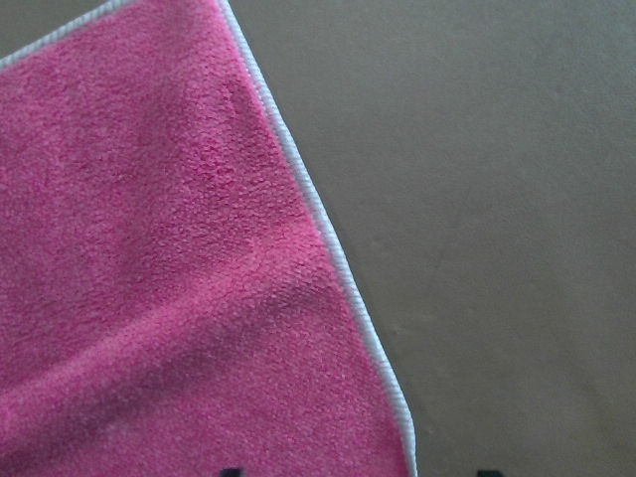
Not the pixel distance, the real one: how far is the spot at pixel x=58, y=20 from the spot at pixel x=586, y=295 (cm)? A rough figure will do. Estimated: 25 centimeters.
Not the pixel distance, the real one: how far is the spot at pixel x=239, y=184 from the spot at pixel x=25, y=244 (cm)? A rough figure will do. Estimated: 10 centimeters.
Not the pixel distance, the real one: how far is the spot at pixel x=402, y=309 from the spot at pixel x=610, y=94 (cm)? A rough figure will do. Estimated: 11 centimeters.
distance camera the spot at pixel x=200, y=422
Measure in cm. A rough figure will do. About 19 centimeters.
Need depth of the spot at pixel x=58, y=20 from the camera. Measure in cm. A rough figure will do. Approximately 21 centimeters.
From the camera, how far is the spot at pixel x=25, y=244 (cm)? A rough figure will do. Around 20 centimeters.
distance camera the spot at pixel x=586, y=295
Measure in cm. A rough figure will do. 17 centimeters from the camera.
